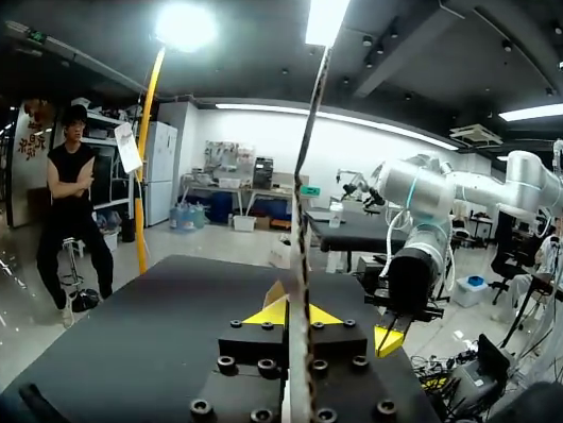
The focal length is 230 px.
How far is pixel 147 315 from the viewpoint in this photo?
389 millimetres

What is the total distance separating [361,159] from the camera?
15.682ft

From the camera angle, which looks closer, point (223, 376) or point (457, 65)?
point (223, 376)

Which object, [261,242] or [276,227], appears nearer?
[261,242]

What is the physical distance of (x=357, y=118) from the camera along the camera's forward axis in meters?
4.429

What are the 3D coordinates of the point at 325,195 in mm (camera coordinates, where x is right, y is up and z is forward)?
(959, 364, 4831)

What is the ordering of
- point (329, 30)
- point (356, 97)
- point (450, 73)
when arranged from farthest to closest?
point (356, 97) → point (450, 73) → point (329, 30)

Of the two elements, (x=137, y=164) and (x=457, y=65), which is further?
(x=457, y=65)

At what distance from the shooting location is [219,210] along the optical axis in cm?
446.5

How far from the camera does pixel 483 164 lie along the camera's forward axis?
14.753ft

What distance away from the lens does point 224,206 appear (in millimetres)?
4467

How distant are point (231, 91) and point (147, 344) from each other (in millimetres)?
5088

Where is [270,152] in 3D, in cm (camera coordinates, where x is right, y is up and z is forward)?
(-25.2, 129.6, 481.4)

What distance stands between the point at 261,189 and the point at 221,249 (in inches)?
68.69

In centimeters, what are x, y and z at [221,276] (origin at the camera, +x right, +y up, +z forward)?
(-18.2, -19.4, 63.8)

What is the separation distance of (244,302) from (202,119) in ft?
17.174

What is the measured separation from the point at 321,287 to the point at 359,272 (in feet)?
5.705

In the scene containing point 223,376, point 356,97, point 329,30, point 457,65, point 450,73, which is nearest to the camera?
point 223,376

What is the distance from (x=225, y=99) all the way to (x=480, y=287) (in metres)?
5.468

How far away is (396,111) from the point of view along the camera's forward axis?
14.232 feet

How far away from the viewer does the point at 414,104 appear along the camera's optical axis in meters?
4.238

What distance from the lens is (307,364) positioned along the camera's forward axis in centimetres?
6.2

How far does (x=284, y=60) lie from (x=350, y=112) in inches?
73.02
